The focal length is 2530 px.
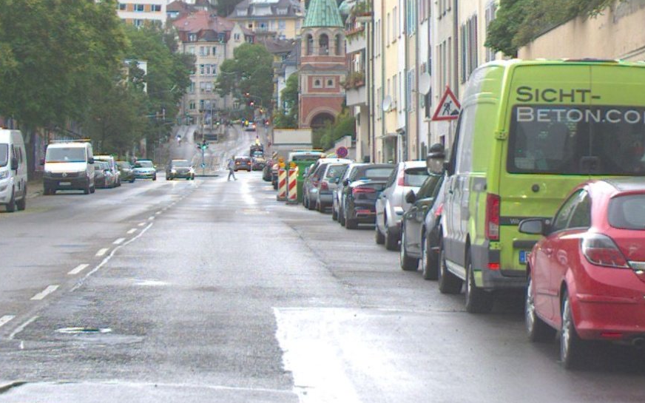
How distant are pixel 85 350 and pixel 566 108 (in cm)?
637

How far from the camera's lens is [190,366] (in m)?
17.9

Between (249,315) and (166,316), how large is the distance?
29.6 inches

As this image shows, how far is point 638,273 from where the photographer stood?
17925 millimetres

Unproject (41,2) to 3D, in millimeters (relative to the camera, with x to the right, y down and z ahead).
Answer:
(-8803, -6181, 79112)

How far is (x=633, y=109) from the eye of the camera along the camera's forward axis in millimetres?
23734

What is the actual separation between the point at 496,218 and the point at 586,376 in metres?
6.73

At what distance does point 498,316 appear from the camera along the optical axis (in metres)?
23.6

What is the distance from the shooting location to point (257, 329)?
71.5 ft

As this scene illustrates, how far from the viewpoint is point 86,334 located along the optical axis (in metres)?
20.9

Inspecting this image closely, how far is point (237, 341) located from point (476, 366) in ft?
8.26

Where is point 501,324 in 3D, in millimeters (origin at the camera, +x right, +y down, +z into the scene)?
(1583, 1090, 22528)

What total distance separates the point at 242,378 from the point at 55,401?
1936mm

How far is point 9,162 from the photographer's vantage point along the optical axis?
73.2m

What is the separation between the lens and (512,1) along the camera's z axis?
71175 mm

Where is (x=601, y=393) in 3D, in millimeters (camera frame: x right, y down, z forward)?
(1819, 1243, 16578)

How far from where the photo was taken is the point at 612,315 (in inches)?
708

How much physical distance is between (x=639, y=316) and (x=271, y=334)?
4169mm
